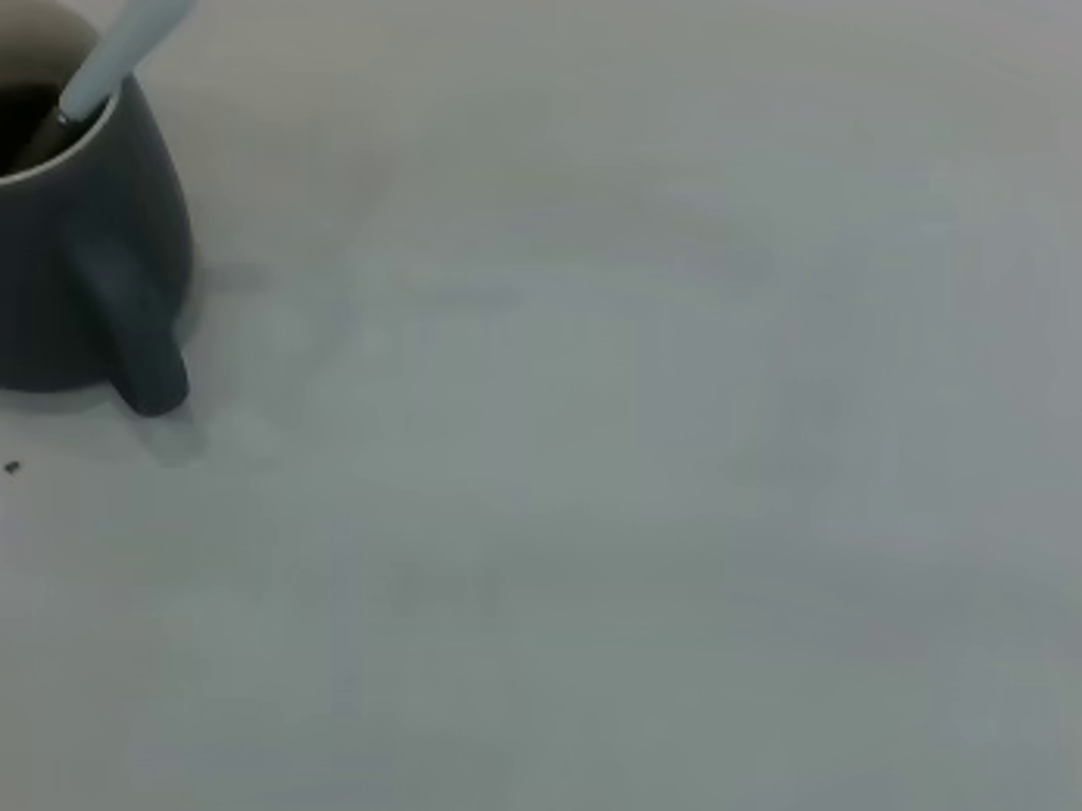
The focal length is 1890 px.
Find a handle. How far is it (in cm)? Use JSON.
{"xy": [132, 316], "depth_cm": 54.7}
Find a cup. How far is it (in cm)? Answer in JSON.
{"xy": [42, 279], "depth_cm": 53.9}
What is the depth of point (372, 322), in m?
0.608
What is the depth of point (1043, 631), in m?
0.555
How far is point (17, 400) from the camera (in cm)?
58.9
